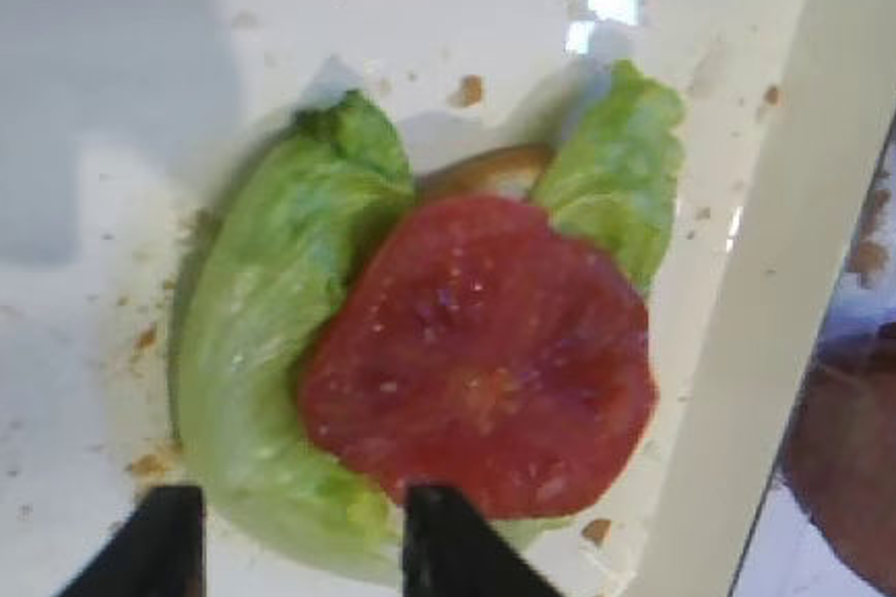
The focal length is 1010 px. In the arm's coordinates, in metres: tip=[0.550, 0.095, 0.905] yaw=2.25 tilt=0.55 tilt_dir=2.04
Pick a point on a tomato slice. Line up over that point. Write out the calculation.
Tomato slice: at (477, 366)
Where the gripper would land: (91, 323)
Error right in the image ≈ 0.064 m
Error up in the image ≈ -0.014 m
Image right, in the arm's axes = (cos(yaw), sin(yaw)) = (cos(2.25), sin(2.25)) = (-0.628, 0.778)
Image up, in the arm's axes = (-sin(yaw), cos(yaw)) = (-0.778, -0.628)
Move = error right × image right + error up × image up = 0.064 × (-0.628, 0.778) + (-0.014) × (-0.778, -0.628) = (-0.029, 0.059) m
Target = tip + move = (0.550, 0.095) + (-0.029, 0.059) = (0.521, 0.154) m
Distance to move = √((-0.029)² + 0.059²) = 0.066 m
Lined up to begin with (within 0.02 m)? 0.066 ≥ 0.02, so no
